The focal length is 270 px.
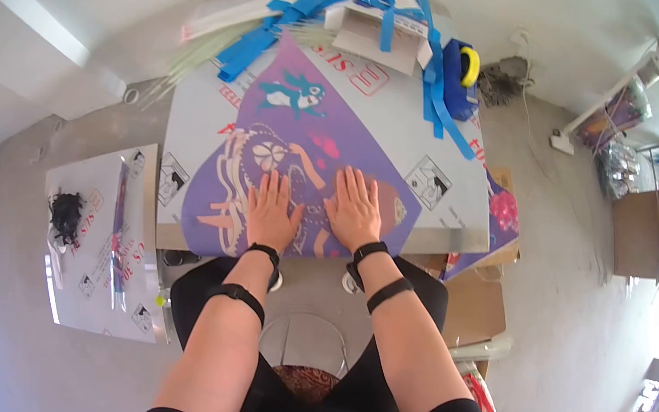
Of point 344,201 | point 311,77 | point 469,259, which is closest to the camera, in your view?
point 344,201

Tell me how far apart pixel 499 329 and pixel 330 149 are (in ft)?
3.395

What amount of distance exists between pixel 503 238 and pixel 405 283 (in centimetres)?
76.7

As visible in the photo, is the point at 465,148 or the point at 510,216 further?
the point at 510,216

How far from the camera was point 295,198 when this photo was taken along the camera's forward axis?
0.564 meters

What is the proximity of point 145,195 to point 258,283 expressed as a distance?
2.481 ft

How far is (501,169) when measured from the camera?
957 millimetres

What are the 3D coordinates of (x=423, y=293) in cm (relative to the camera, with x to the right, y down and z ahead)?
(19.2, 17.4, 51.0)

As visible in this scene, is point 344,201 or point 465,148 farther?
point 465,148

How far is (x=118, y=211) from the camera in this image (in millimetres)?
831

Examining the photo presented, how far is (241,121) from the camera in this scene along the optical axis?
58.0 cm

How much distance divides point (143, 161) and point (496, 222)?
1.378m

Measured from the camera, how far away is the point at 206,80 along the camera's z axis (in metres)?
0.977

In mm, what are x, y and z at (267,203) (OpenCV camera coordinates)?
(-123, -6, 535)

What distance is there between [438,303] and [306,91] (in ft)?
1.800

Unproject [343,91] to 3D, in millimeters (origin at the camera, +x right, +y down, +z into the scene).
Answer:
(35, -271, 607)

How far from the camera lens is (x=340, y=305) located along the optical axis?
0.957 meters

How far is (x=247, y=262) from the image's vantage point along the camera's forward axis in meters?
0.425

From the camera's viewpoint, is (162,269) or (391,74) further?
(162,269)

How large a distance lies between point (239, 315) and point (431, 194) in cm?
47.2

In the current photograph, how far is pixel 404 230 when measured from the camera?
576mm

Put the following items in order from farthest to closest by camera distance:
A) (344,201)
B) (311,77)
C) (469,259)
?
(469,259) > (311,77) > (344,201)

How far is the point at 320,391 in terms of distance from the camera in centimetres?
53.3
